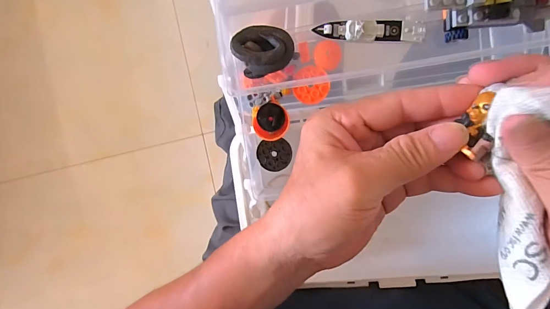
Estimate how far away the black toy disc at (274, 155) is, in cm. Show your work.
Opposite edges: (256, 155), (292, 155)
Real size ≈ 3.2 cm
Size in pixels = 292 − 256 = 36 px
Focal length ≈ 320 px
Distance = focal length × real size ÷ size in pixels = 320 × 3.2 ÷ 36 = 28.4 cm
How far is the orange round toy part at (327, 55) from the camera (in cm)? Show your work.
Opposite edges: (327, 40), (327, 71)
Real size ≈ 2.6 cm
Size in pixels = 71 − 40 = 31 px
Distance = focal length × real size ÷ size in pixels = 320 × 2.6 ÷ 31 = 26.8 cm
